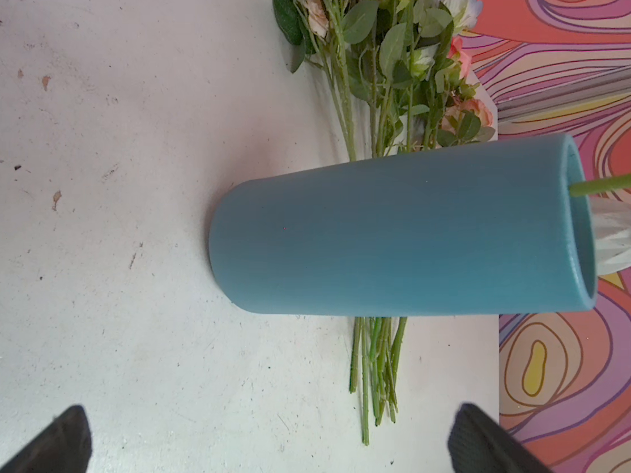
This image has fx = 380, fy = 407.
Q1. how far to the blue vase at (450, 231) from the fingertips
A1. Looks like 11.3 centimetres.

